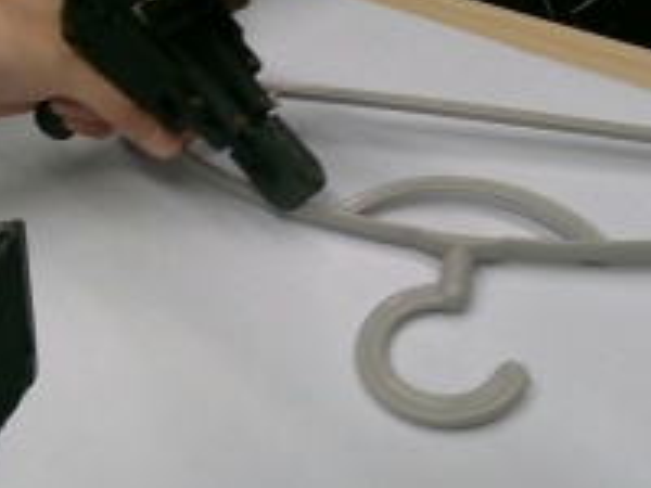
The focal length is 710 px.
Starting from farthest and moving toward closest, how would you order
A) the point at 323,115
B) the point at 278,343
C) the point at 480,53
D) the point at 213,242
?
the point at 480,53 → the point at 323,115 → the point at 213,242 → the point at 278,343

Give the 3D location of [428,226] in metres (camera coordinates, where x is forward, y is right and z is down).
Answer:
(0.339, 0.048, -0.009)

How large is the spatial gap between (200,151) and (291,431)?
187 millimetres

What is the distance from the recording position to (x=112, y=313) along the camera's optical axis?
0.30 m

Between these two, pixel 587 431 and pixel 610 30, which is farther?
pixel 610 30

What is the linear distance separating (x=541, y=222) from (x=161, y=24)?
0.20m

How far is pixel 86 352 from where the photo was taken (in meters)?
0.28

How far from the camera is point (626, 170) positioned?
365 millimetres

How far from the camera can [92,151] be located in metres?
0.40

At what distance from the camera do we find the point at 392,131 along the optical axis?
1.319 ft

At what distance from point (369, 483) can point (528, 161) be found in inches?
8.06

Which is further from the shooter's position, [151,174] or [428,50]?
[428,50]

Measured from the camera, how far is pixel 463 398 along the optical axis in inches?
10.26

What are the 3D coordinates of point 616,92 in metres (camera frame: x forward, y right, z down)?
(0.423, 0.174, -0.091)

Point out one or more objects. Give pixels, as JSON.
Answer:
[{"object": "hanger", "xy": [587, 245]}]

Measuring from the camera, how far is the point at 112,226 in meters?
0.35

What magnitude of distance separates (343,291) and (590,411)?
0.349 feet

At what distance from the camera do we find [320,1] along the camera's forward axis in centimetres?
54.3
